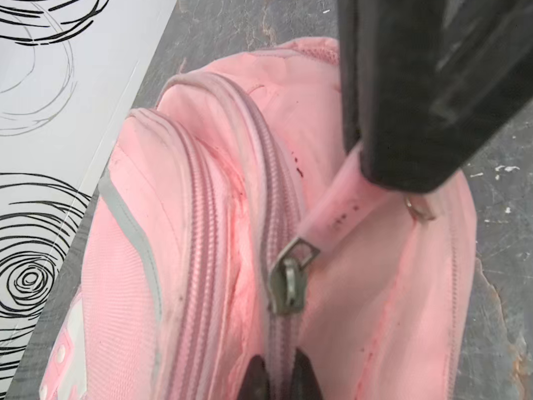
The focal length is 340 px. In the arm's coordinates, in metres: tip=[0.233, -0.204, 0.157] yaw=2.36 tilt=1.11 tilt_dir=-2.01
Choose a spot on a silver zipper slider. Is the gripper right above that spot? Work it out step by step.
Silver zipper slider: pixel (288, 271)
Where the gripper would land: (418, 381)
Gap right in the image ≈ 0.018 m (measured parallel to the ground, though from here the point appears left of the landing spot)
Gap up in the image ≈ 0.019 m
Image right, in the arm's axes = (cos(yaw), sin(yaw)) = (cos(2.36), sin(2.36)) = (-0.710, 0.704)
Image up, in the arm's axes = (-sin(yaw), cos(yaw)) = (-0.704, -0.710)
Move = gap right · image right + gap up · image up = 0.018 · (-0.710, 0.704) + 0.019 · (-0.704, -0.710) = (-0.026, -0.001) m
New position = tip + move = (0.233, -0.204) + (-0.026, -0.001) = (0.207, -0.205) m
Length of the move = √((-0.026)² + (-0.001)²) = 0.026 m
Lined up (within 0.02 m)? 0.026 ≥ 0.02, so no
